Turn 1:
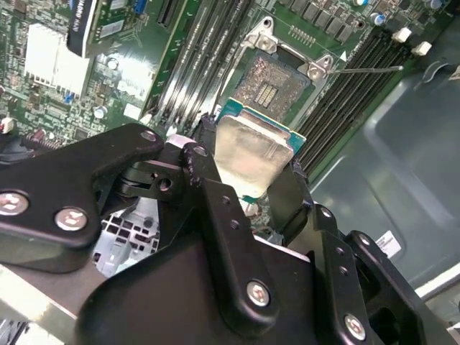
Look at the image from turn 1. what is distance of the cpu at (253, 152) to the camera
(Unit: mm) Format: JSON {"value_mm": 145}
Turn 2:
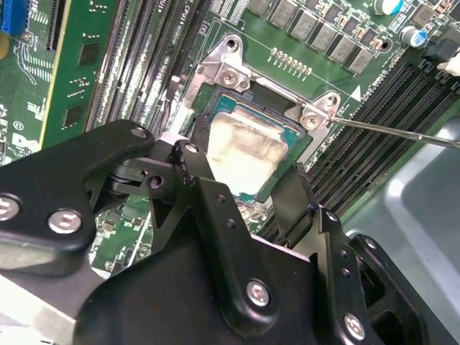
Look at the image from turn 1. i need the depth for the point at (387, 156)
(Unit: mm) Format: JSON {"value_mm": 216}
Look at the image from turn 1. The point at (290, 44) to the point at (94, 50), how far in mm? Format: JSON {"value_mm": 139}
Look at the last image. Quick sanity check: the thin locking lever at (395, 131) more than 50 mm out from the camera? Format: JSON {"value": true}
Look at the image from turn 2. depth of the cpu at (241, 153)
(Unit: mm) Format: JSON {"value_mm": 151}
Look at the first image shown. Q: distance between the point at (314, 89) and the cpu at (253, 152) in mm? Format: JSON {"value_mm": 121}
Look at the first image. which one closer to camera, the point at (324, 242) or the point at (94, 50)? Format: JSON {"value": "point at (324, 242)"}
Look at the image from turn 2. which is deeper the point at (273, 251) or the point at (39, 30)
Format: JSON {"value": "point at (39, 30)"}
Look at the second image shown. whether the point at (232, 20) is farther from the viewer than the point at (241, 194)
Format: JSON {"value": false}
